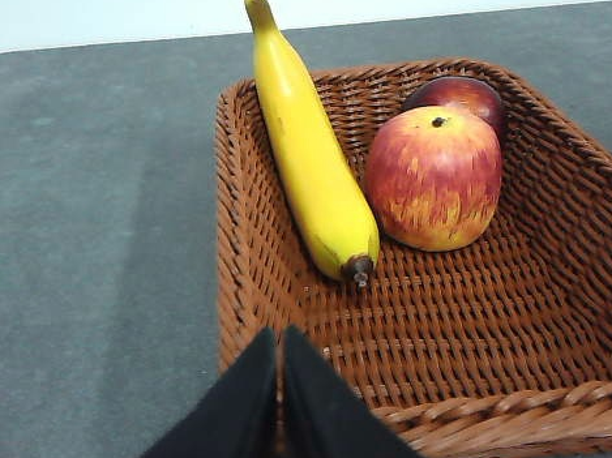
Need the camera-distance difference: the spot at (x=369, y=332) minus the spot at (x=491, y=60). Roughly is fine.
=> -12 inches
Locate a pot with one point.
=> No pot visible
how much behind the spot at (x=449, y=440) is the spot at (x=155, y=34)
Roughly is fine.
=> 20 inches
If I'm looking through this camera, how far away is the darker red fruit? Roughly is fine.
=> 14 inches
